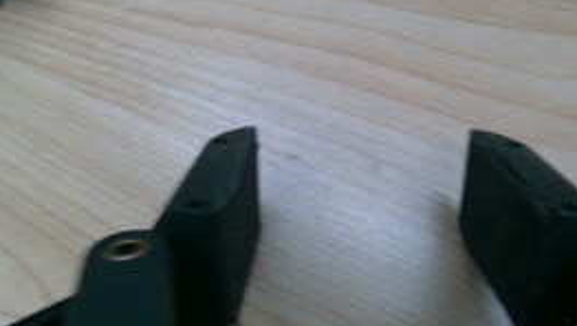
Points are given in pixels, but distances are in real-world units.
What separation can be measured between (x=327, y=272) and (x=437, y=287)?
0.077 ft

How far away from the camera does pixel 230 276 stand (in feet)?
0.238

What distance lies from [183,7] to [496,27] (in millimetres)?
92

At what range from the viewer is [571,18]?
134 millimetres

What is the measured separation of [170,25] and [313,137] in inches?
2.23

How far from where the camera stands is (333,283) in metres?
0.102

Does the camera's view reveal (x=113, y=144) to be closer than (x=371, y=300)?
No

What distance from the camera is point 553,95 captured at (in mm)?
122

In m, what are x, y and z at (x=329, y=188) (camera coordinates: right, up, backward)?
(0.010, -0.006, -0.113)

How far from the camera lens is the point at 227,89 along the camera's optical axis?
0.421 ft

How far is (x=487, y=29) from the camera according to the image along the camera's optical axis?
13.4 cm

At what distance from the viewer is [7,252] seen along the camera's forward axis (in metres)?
0.110

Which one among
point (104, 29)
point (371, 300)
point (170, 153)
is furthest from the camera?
point (104, 29)

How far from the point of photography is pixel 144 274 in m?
0.063

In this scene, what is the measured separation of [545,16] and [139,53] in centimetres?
11.8

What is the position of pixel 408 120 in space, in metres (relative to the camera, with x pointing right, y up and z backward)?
(0.031, 0.011, -0.120)

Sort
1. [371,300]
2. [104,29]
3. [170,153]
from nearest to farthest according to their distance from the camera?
[371,300]
[170,153]
[104,29]

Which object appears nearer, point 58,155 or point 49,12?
point 58,155

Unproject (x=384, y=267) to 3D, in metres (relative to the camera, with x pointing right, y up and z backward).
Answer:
(0.021, -0.023, -0.103)

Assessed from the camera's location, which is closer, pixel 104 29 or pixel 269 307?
pixel 269 307

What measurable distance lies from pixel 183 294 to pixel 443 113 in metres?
0.080

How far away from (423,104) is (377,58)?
1.9 cm

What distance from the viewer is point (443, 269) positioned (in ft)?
0.334
